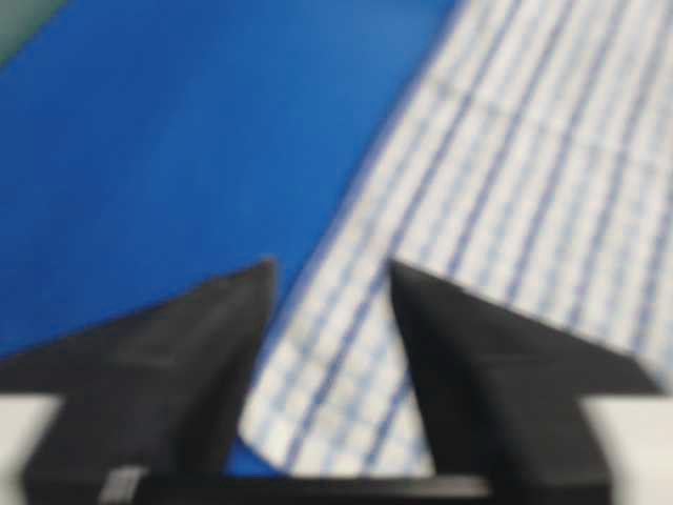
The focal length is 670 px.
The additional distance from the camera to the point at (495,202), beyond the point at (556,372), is 21.7 centimetres.
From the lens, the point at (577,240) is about 30.5 centimetres away.
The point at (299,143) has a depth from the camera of 32.8 centimetres.
